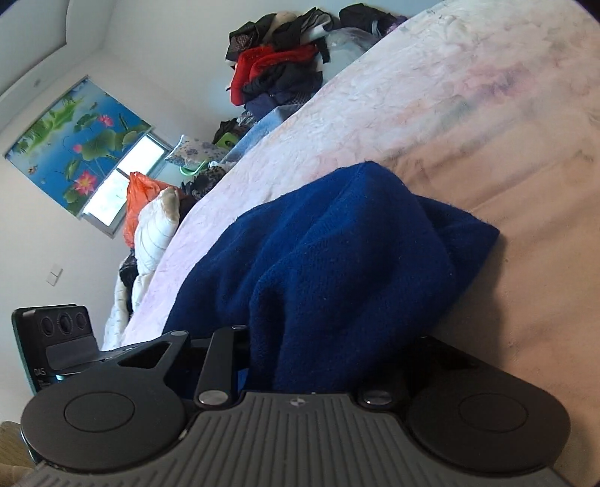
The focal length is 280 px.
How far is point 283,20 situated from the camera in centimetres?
150.9

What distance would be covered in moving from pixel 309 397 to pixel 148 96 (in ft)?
11.040

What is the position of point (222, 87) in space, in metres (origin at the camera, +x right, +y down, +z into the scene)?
(-0.734, -1.619, 2.350)

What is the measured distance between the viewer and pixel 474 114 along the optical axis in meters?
0.142

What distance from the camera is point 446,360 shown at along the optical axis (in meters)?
0.070

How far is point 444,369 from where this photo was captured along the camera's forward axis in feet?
0.206

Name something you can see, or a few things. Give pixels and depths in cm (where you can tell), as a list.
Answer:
- blue garment (337,255)
- orange bag (136,194): 126.0 cm

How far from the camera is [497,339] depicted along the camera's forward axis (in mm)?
78

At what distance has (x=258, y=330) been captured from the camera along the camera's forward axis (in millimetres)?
90

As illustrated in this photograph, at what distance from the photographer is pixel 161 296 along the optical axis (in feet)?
1.964

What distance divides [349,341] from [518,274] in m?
0.073

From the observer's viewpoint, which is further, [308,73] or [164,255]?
[308,73]

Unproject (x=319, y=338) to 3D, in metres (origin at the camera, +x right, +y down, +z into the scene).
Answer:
(0.007, 0.026, 0.079)

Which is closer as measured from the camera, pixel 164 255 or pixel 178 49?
pixel 164 255

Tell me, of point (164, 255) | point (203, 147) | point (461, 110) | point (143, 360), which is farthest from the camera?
point (203, 147)

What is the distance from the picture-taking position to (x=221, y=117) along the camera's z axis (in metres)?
2.684

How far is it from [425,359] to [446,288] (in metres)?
0.023

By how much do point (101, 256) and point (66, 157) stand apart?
1.035 meters
